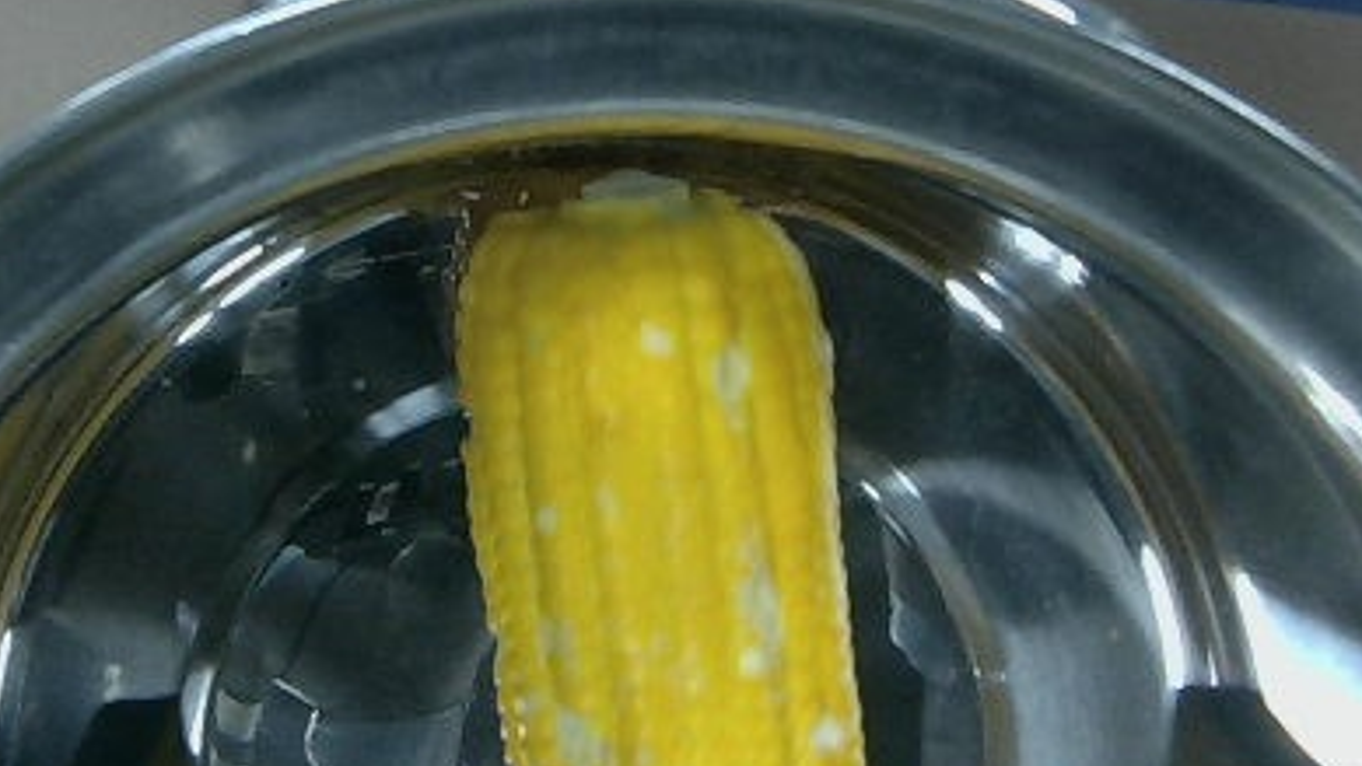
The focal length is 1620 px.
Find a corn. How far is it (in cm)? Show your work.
Position in the image: (642, 337)
Endpoints: (492, 607), (841, 576)
Size in the image = sqrt((841 - 492)**2 + (607 - 576)**2) = 350 px
Physical size ~ 4.5 cm
Distance from the camera = focal length * physical size / size in the image = 1620 * 4.5 / 350 = 20.8 cm
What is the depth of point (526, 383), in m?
0.200
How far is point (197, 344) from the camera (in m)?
0.237
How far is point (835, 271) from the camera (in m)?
0.244
